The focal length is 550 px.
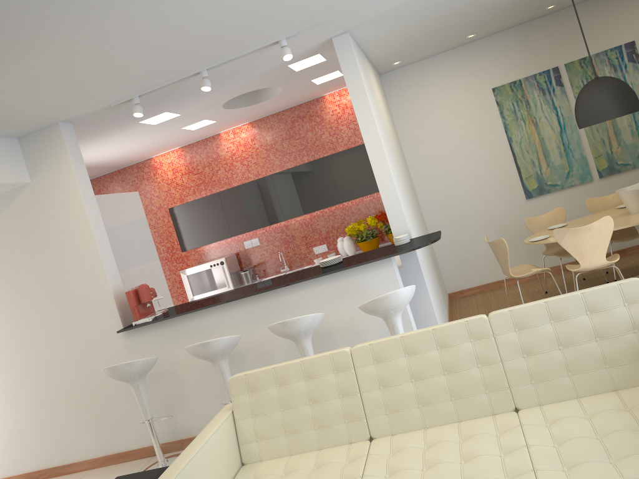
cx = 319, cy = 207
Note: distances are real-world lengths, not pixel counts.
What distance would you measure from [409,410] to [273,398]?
2.59 feet

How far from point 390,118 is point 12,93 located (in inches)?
171

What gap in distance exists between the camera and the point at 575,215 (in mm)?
7033

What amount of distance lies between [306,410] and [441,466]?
88 cm

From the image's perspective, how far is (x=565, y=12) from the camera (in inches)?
271

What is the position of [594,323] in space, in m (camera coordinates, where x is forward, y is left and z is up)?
(2.80, -1.39, -0.59)

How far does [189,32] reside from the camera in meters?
3.91

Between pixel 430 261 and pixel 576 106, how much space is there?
7.38ft

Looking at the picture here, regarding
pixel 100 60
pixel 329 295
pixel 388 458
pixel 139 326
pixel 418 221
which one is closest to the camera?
pixel 388 458

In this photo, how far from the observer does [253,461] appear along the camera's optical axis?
3.18 metres

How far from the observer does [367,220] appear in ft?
23.2

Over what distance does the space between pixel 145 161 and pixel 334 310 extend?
488 centimetres

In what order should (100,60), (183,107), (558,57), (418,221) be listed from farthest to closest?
(558,57) → (418,221) → (183,107) → (100,60)

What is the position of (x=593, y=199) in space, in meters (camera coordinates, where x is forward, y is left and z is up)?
(6.41, -3.18, 0.08)

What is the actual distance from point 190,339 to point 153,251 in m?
1.67

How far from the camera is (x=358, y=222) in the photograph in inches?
302

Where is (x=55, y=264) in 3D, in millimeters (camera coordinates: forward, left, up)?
(5175, 2476, -537)

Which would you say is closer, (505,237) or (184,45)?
(184,45)

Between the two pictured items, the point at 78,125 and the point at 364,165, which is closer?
the point at 78,125

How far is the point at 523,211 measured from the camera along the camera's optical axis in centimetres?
717

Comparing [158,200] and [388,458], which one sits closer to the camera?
[388,458]

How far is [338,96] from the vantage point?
759cm

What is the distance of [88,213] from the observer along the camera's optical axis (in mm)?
5083
